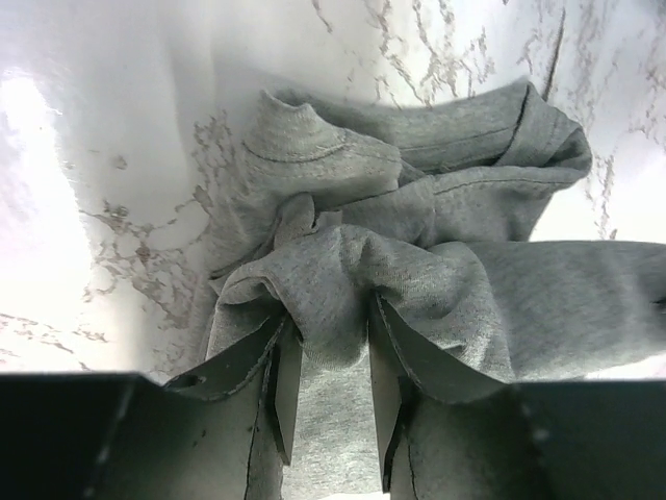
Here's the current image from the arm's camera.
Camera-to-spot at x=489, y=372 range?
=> roughly 13.8 centimeters
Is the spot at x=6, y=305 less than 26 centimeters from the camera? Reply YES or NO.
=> YES
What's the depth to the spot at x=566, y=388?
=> roughly 3.3 centimeters
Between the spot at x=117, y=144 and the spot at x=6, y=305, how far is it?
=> roughly 6.8 centimeters
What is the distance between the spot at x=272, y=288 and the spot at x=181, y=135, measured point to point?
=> roughly 5.9 centimeters
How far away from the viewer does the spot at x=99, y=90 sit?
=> roughly 11.8 centimeters
